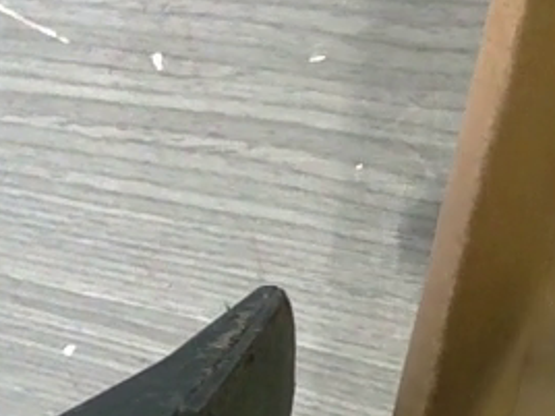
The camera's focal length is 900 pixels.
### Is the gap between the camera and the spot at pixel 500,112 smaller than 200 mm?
yes

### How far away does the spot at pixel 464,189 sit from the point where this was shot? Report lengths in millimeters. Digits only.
113

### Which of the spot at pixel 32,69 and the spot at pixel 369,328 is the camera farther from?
spot at pixel 32,69

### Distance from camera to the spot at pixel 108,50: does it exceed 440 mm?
no

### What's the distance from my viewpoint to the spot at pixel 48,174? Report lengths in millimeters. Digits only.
212

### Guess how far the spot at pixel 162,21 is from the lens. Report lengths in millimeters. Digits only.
189

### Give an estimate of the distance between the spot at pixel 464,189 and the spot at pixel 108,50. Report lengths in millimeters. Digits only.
107

